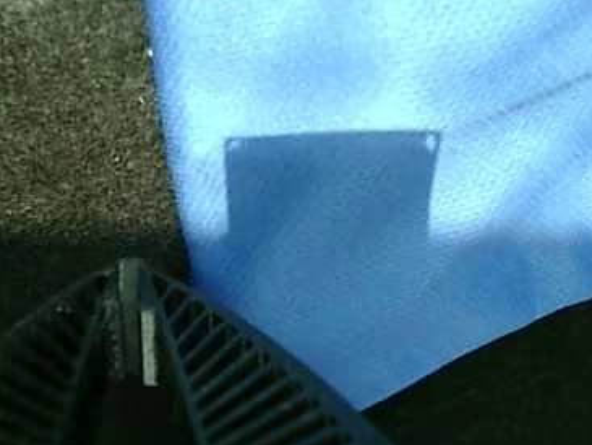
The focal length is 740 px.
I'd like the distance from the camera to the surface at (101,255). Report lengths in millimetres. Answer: 156
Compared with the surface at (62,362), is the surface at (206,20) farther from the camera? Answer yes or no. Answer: yes
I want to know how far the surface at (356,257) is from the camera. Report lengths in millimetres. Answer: 149
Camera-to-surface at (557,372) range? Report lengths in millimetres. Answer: 188
